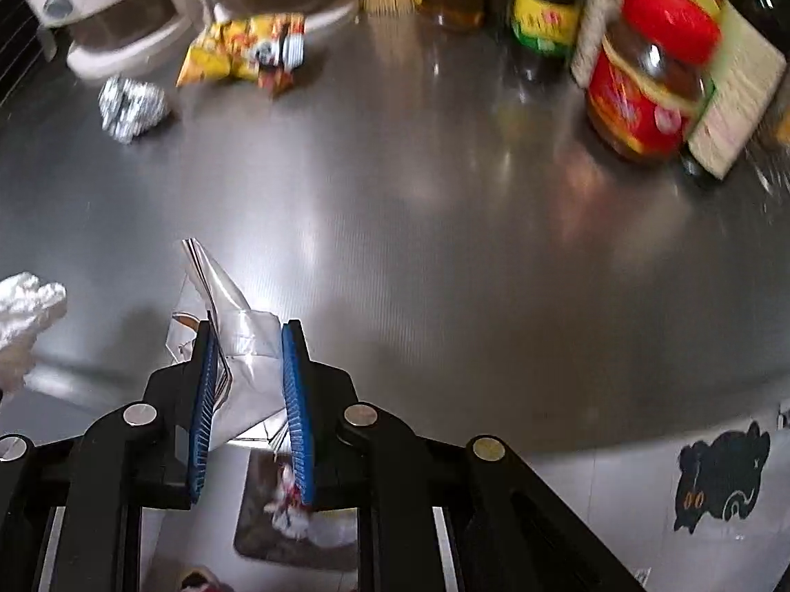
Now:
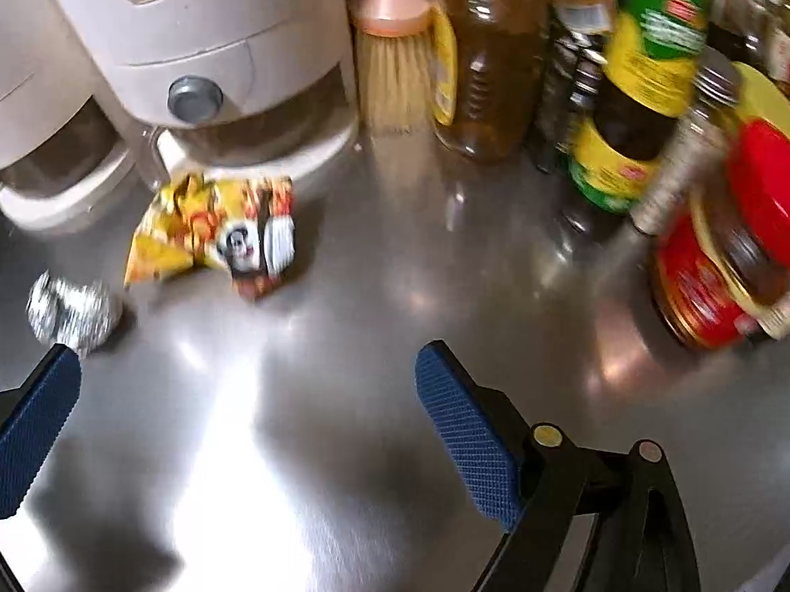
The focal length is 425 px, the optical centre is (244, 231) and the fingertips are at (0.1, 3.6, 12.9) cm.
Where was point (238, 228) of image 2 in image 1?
[265, 45]
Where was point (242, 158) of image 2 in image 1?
[271, 13]
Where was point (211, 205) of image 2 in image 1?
[247, 30]
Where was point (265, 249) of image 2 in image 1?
[283, 55]
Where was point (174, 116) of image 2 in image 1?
out of view
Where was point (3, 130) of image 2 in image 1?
out of view
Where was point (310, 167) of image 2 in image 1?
[321, 23]
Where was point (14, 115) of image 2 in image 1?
out of view
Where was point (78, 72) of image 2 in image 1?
out of view
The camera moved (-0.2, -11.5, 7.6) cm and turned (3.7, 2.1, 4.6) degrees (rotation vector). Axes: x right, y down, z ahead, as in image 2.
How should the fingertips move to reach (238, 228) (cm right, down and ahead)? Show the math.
In image 1: (265, 45)
Lens distortion: too large to triangulate
Depth: about 21.6 cm
Right of the camera = (x - centre x) * depth / focal length = (238 - 244) * 21.6 / 425 = -0.3 cm
Down from the camera = (y - centre y) * depth / focal length = (228 - 231) * 21.6 / 425 = -0.2 cm
From the fingertips = (right, down, depth) - fingertips = (-0.3, -0.2, 21.6) - (0.1, 3.6, 12.9) = (-0.4, -3.8, 8.7) cm
Between the fingers? no
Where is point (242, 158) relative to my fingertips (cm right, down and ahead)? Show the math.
In image 1: (271, 13)
Lens distortion: too large to triangulate
Depth: about 26.3 cm
Right of the camera = (x - centre x) * depth / focal length = (242 - 244) * 26.3 / 425 = -0.1 cm
Down from the camera = (y - centre y) * depth / focal length = (158 - 231) * 26.3 / 425 = -4.5 cm
From the fingertips = (right, down, depth) - fingertips = (-0.1, -4.5, 26.3) - (0.1, 3.6, 12.9) = (-0.2, -8.1, 13.4) cm
Between the fingers? no
